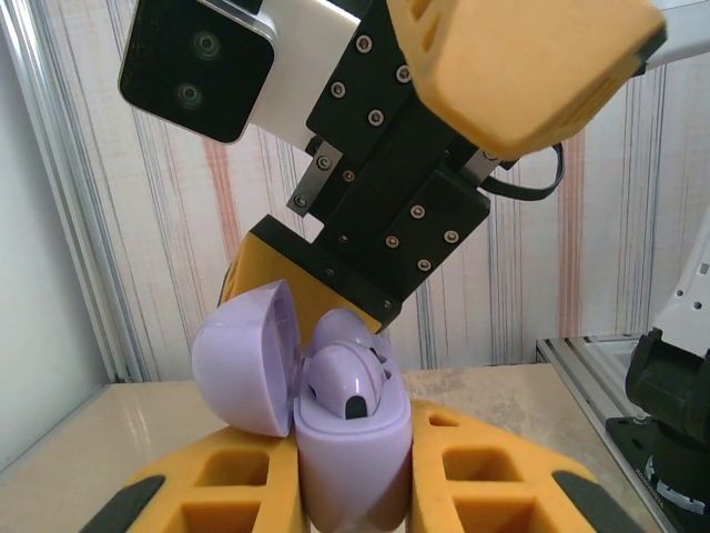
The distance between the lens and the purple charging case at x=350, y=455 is 0.07 m.
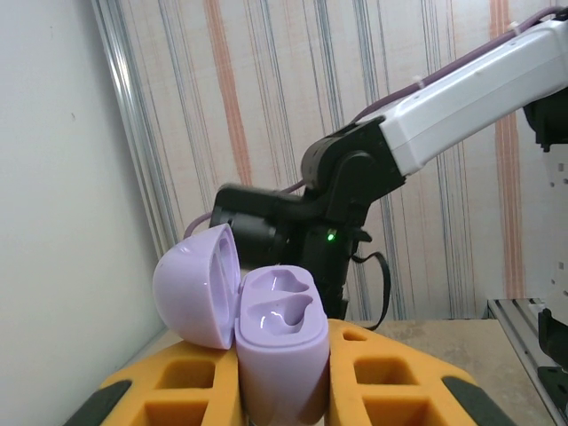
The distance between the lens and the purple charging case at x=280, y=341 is 0.07 m.
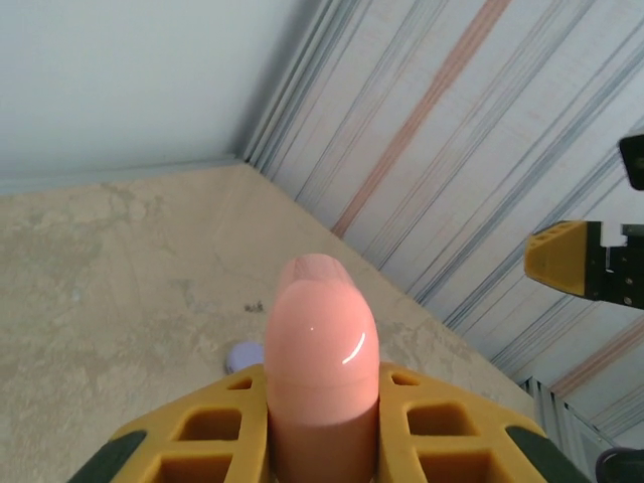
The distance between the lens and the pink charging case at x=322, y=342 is 0.07 m.
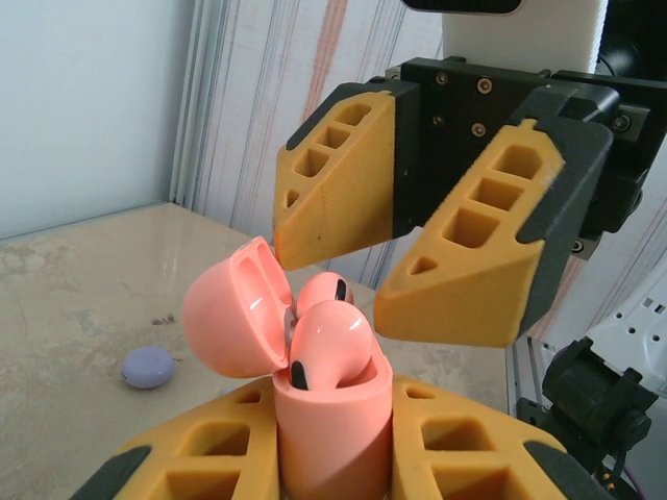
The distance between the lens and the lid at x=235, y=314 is 0.06 m.
